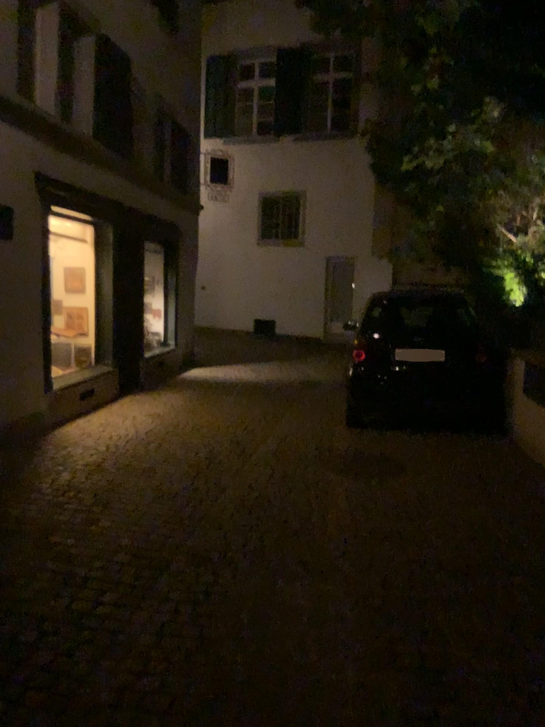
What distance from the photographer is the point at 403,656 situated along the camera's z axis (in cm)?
254

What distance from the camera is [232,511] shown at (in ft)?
13.8

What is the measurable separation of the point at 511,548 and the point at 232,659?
1.95 m

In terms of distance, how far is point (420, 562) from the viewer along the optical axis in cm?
345

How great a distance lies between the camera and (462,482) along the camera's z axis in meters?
4.70

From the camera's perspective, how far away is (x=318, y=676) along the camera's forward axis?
94.7 inches

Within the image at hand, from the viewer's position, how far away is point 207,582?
3.18m

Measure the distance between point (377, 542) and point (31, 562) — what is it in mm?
1973

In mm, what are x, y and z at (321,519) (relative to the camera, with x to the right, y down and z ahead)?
(328, 1089, 4074)

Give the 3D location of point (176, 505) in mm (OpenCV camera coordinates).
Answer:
(-663, 1043, 4270)

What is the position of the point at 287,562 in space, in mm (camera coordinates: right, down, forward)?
(85, 1149, 3412)

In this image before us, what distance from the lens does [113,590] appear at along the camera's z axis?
10.0 ft

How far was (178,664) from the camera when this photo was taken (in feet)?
8.09

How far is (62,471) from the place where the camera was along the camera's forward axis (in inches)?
186
